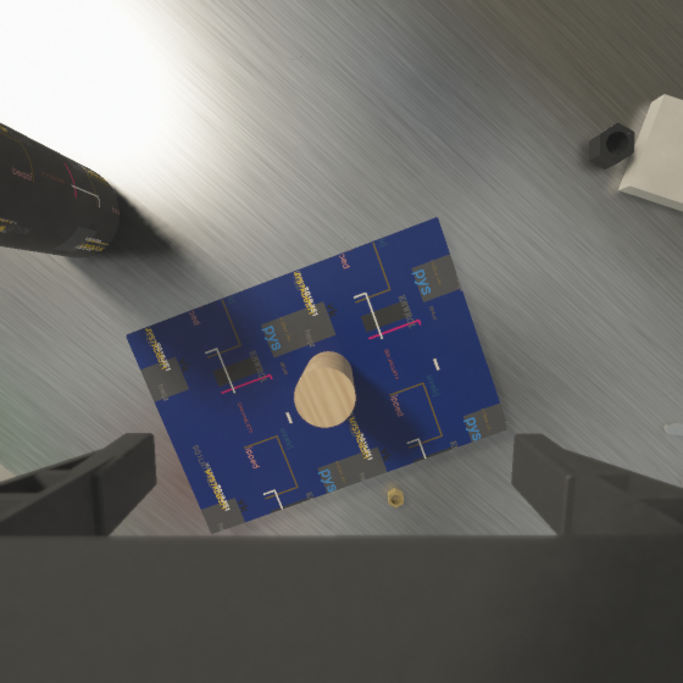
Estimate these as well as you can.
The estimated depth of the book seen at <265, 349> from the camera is 9 inches.
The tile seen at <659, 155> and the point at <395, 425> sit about 8 inches from each other.
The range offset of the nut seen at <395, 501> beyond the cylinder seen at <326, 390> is 3 inches.
